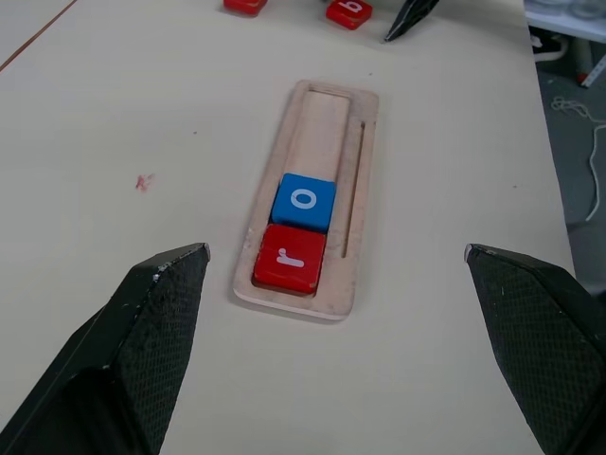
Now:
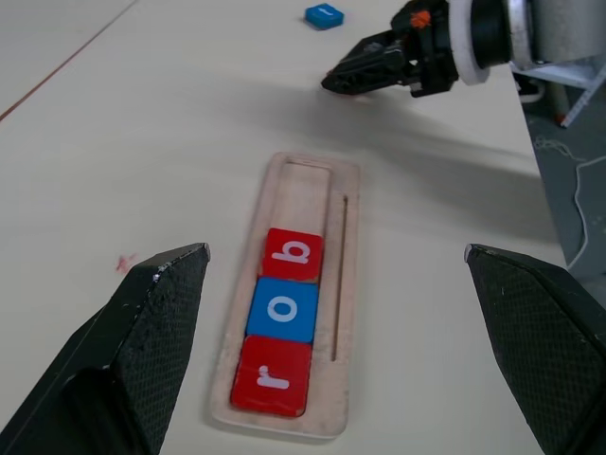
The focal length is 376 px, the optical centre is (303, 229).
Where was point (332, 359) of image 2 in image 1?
[343, 256]
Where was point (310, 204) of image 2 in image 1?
[327, 127]
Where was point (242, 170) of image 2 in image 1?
[266, 93]
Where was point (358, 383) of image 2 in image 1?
[364, 277]
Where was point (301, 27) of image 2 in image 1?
out of view
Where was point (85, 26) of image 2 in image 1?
out of view
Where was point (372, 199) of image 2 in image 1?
[385, 126]
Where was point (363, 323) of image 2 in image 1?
[371, 230]
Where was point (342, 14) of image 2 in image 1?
out of view
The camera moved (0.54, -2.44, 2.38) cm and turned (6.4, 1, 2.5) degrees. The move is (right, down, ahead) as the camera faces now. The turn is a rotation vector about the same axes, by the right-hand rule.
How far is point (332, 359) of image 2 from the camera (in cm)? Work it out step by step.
In image 1: (343, 256)
Lens distortion: small
Without the rotation = (343, 256) rotated by (-6.4, -1, -2.5) degrees = (339, 297)
Disparity in y = 297 - 359 = -62 px
Pixels from centre = 297 - 229 = 68 px
Depth = (focal length × move down - pixels from centre × move ahead) / disparity = (376 × (-2.44) - 68 × 2.38) / (-62) = (-917.44 - 161.84) / (-62) = -1079.28 / (-62) = 17.4 cm
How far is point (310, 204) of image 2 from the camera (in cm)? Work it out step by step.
In image 1: (327, 127)
Lens distortion: small
Without the rotation = (327, 127) rotated by (-6.4, -1, -2.5) degrees = (316, 170)
Disparity in y = 170 - 204 = -34 px
Pixels from centre = 170 - 229 = -59 px
Depth = (focal length × move down - pixels from centre × move ahead) / disparity = (376 × (-2.44) - (-59) × 2.38) / (-34) = (-917.44 - (-140.42)) / (-34) = -777.02 / (-34) = 22.9 cm
